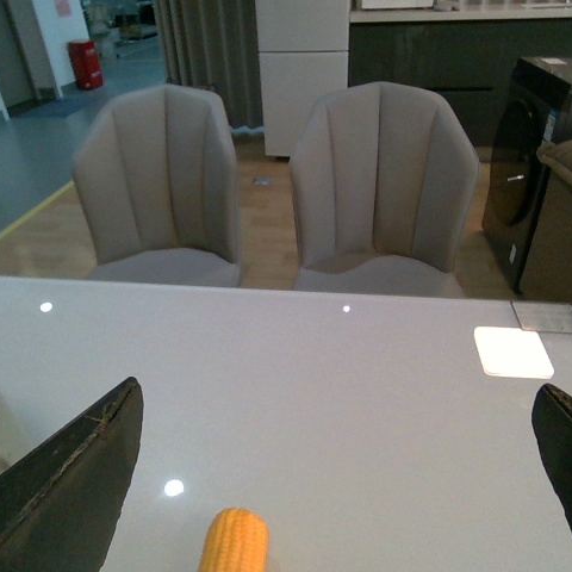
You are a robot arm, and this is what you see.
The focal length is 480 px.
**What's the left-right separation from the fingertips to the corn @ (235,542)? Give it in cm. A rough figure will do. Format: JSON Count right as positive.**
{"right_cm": -6}

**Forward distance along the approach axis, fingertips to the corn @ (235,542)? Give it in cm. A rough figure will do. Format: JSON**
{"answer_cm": 14}

